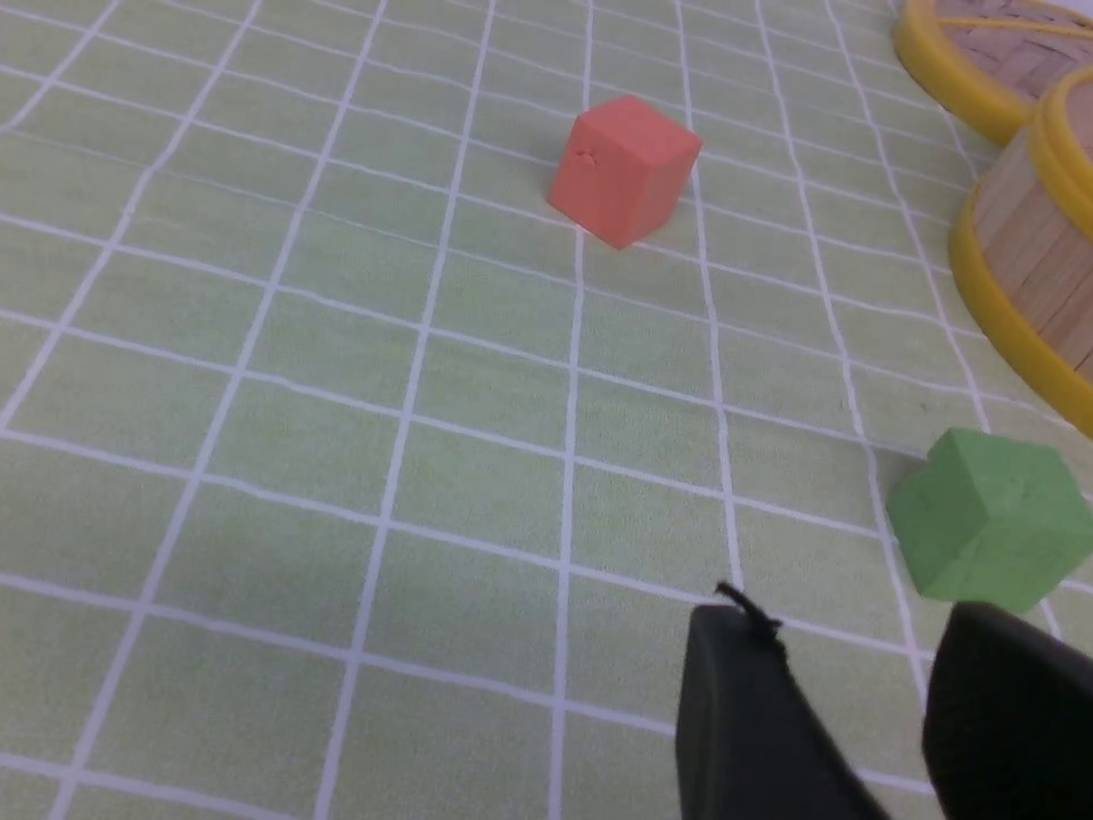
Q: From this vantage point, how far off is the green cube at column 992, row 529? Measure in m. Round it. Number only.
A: 0.27
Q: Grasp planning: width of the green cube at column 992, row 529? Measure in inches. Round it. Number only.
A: 2
